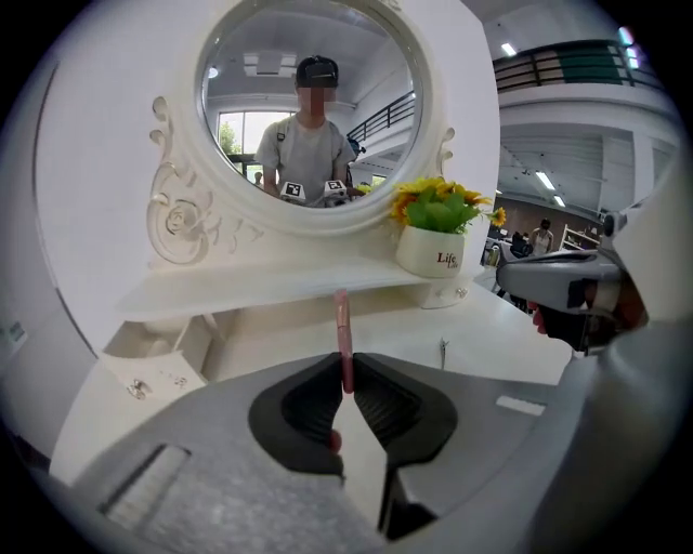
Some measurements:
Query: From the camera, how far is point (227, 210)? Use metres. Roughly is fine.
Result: about 0.23 metres
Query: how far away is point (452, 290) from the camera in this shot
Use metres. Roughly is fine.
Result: about 0.32 metres
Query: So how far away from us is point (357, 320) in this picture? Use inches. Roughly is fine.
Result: about 12 inches
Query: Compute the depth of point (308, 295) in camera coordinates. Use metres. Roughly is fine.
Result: about 0.21 metres
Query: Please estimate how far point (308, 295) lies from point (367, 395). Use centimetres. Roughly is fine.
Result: about 15 centimetres
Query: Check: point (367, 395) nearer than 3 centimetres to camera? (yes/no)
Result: no
